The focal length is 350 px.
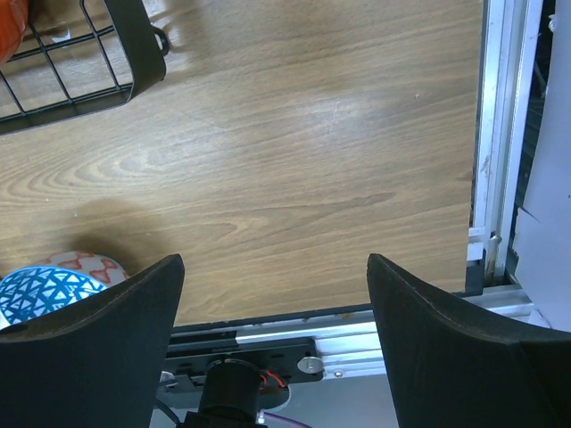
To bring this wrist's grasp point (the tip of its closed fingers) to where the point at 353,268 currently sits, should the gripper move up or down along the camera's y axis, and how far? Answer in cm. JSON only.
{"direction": "down", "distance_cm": 3.0}

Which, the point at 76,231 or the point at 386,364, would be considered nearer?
the point at 386,364

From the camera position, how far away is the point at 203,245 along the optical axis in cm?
32.1

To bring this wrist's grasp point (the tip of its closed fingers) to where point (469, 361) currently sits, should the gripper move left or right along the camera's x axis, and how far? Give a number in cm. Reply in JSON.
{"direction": "right", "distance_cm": 4.0}

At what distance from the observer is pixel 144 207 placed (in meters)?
0.301

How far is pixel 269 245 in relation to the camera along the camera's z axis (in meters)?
0.318

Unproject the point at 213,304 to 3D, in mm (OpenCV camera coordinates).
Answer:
(-77, 92, 363)

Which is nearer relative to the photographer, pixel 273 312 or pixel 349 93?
pixel 349 93

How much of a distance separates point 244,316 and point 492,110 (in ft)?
0.968

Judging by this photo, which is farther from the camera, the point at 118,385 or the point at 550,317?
the point at 550,317

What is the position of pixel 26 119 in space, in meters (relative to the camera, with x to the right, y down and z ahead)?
(-0.182, -0.067, 0.240)

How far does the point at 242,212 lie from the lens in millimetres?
300

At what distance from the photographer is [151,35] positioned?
20.0cm

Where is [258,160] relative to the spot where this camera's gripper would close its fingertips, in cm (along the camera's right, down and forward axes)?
(-1.7, -6.3, 12.4)

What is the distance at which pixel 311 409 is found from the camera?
462mm

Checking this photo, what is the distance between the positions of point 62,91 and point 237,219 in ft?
0.525

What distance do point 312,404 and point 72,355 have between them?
1.464ft

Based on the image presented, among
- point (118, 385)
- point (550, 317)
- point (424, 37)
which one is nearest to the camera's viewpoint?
point (118, 385)

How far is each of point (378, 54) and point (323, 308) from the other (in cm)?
24.0

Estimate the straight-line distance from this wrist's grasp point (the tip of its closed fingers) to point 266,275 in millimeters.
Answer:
194

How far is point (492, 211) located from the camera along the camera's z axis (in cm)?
34.5

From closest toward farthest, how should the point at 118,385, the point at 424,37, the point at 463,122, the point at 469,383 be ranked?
the point at 469,383
the point at 118,385
the point at 424,37
the point at 463,122

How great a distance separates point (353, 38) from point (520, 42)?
0.139 m

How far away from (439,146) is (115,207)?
270 millimetres

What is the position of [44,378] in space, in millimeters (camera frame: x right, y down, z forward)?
(-46, 31, 65)

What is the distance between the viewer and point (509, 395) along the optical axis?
0.185 feet

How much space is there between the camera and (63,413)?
0.235ft
